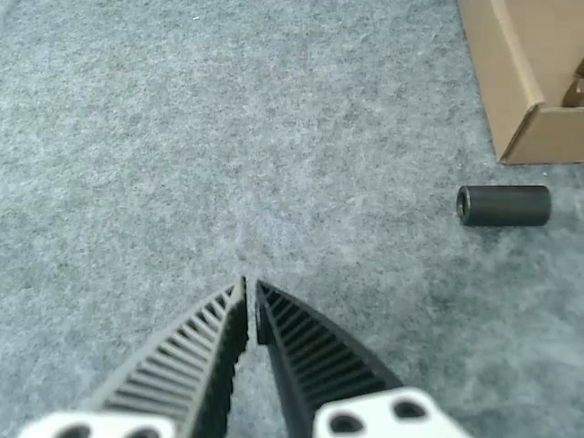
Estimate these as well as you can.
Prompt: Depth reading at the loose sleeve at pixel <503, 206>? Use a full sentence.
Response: The loose sleeve at pixel <503, 206> has a depth from the camera of 187 mm.

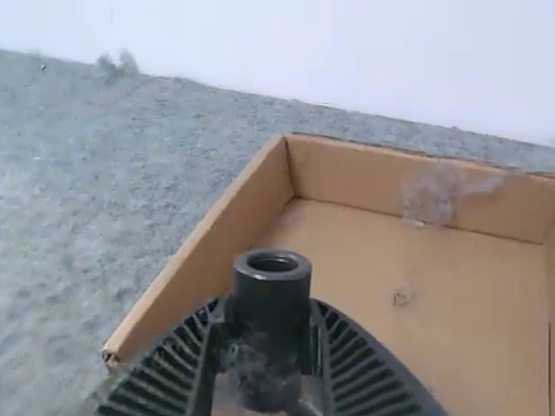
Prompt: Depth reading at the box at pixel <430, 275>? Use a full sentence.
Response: The box at pixel <430, 275> has a depth from the camera of 262 mm.

